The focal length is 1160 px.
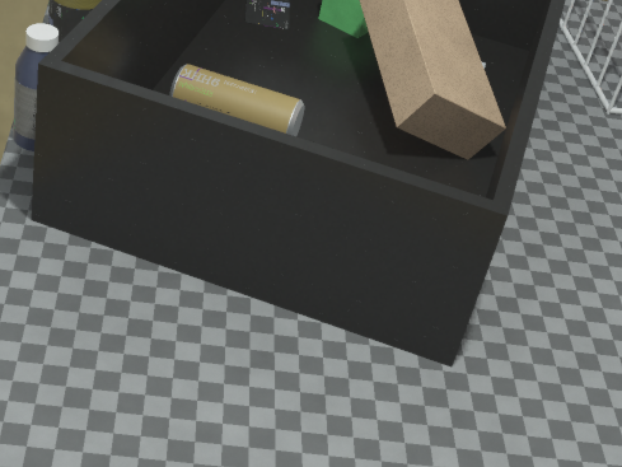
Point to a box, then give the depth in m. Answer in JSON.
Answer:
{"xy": [429, 62], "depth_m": 1.189}

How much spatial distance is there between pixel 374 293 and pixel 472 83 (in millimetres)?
340

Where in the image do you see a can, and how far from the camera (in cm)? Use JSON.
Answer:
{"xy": [238, 99], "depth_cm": 117.6}

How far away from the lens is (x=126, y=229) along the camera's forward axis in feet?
3.367

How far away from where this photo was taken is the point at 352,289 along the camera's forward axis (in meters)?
0.991

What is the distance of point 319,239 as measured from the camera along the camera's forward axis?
970mm

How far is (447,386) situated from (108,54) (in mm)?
429

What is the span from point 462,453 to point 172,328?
0.259 metres

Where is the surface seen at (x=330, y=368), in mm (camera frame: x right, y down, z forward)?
(16, 113, 982)

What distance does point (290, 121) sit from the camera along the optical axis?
117.0 centimetres

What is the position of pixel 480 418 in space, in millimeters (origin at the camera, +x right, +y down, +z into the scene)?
(139, 152, 971)

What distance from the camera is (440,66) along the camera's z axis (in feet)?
3.941

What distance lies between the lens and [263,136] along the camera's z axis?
0.925 meters

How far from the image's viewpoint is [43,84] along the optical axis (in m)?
0.958

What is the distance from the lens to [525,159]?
4.191ft
